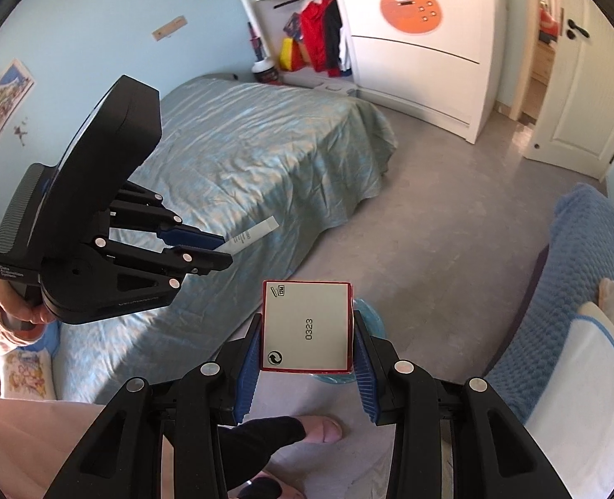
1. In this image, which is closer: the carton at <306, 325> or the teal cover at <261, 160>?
The carton sits closer.
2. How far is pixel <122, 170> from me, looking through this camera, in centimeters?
That's 7.8 cm.
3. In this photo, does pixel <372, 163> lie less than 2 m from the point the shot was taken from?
Yes
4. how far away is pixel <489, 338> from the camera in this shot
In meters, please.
Looks like 0.721 m.
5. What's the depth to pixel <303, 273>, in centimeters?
Roughly 101.6 cm from the viewpoint.
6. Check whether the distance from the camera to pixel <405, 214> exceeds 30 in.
Yes
